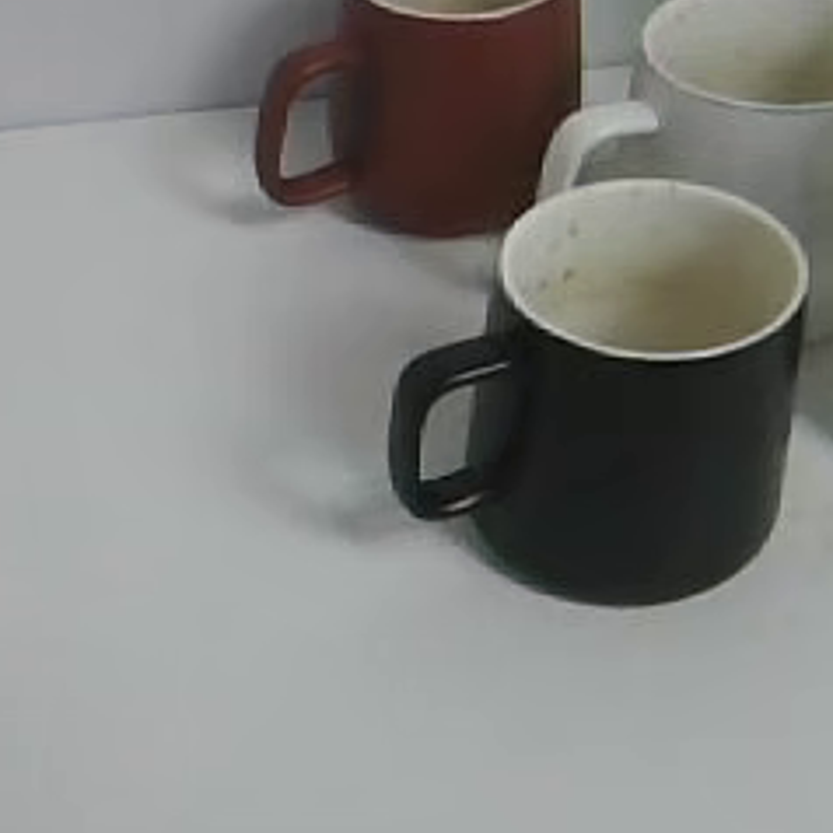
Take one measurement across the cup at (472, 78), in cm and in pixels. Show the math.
Actual size ~ 9.2 cm
Endpoints: (319, 43), (578, 102)
Size in the image = sqrt((578 - 319)**2 + (102 - 43)**2) = 266 px
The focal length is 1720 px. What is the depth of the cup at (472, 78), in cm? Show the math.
Depth = focal length * actual size / size in the image = 1720 * 9.2 / 266 = 59.5 cm
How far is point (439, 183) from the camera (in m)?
0.600
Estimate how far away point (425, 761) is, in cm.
45.5
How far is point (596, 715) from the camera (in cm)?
46.3
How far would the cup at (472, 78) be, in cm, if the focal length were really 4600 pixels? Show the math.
Depth = focal length * actual size / size in the image = 4600 * 9.2 / 266 = 159.1 cm
